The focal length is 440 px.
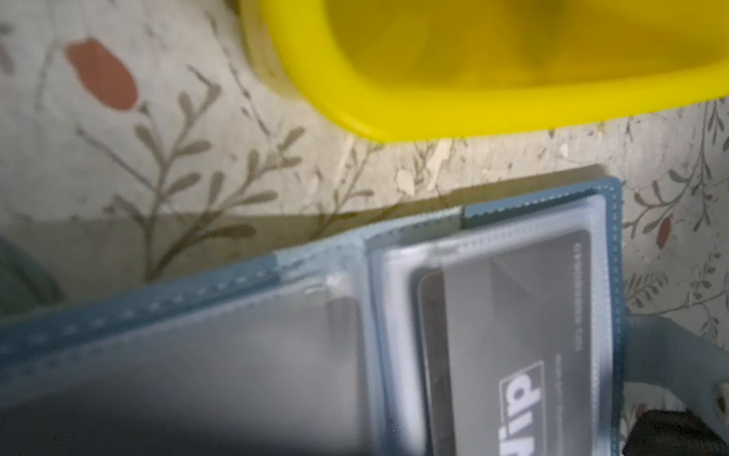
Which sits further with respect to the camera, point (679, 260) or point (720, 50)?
point (679, 260)

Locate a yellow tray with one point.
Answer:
(478, 110)

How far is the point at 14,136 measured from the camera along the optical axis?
0.066 m

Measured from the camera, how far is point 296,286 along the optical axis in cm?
7.7

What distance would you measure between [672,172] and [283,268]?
0.447 ft

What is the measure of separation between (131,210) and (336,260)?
1.26 inches

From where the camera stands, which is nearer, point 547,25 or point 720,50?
point 720,50

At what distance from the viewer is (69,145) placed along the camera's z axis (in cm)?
6.8

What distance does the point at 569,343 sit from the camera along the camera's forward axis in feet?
0.322

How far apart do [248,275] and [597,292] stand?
3.25 inches

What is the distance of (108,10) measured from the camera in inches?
2.73

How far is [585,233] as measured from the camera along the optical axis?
10.2 centimetres

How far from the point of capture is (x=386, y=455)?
0.265ft

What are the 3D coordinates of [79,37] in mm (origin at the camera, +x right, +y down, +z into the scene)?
(-38, -24, 68)

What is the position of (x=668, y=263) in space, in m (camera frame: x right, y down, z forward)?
(0.109, 0.012, 0.144)

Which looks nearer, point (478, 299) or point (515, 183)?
point (478, 299)

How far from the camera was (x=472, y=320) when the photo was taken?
0.086 meters
